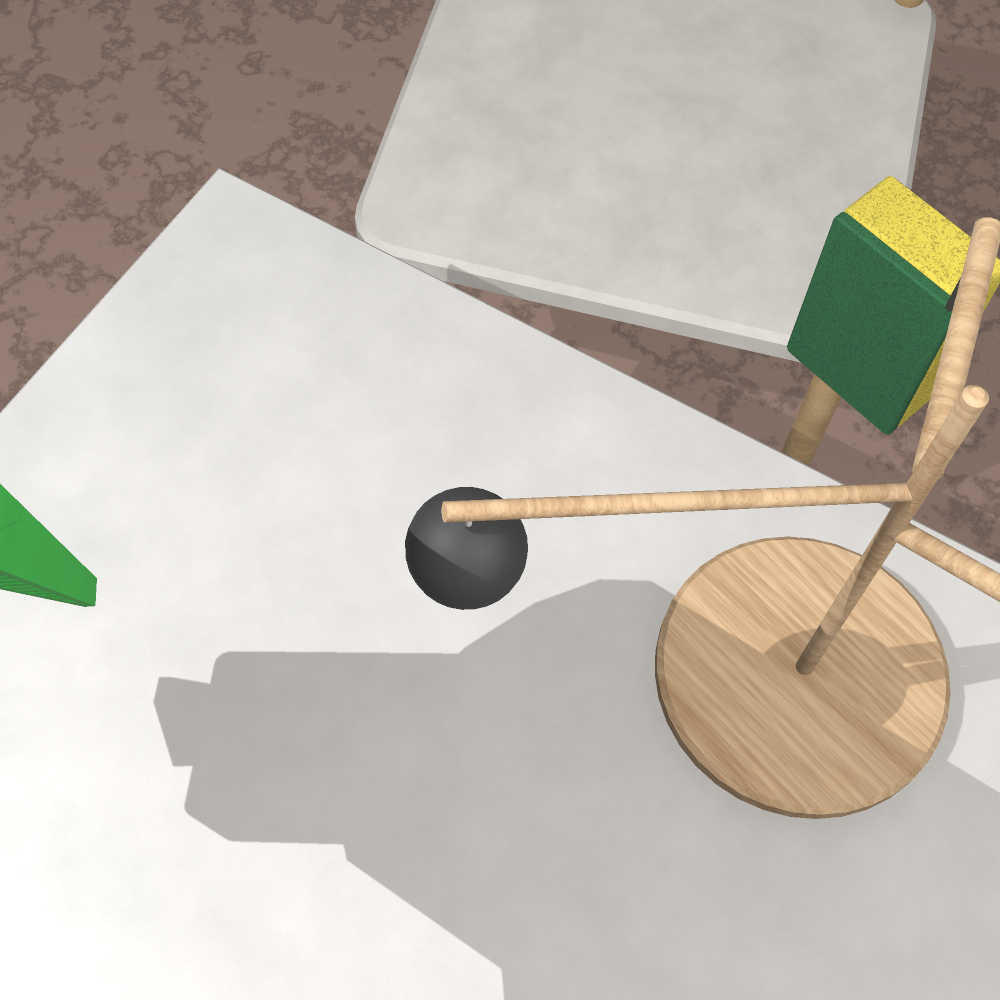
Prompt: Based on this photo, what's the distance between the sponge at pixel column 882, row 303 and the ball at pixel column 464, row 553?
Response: 25.2cm

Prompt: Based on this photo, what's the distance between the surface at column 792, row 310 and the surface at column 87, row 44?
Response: 114.4cm

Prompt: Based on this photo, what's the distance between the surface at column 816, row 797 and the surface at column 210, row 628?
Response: 30.1cm

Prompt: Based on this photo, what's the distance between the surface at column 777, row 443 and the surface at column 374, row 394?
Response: 90.9cm

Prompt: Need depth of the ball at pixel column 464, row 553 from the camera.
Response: 46.6cm

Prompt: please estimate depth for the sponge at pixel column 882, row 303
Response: 61.1cm

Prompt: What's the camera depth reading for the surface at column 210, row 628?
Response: 69.0cm

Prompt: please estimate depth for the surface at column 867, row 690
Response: 67.1cm

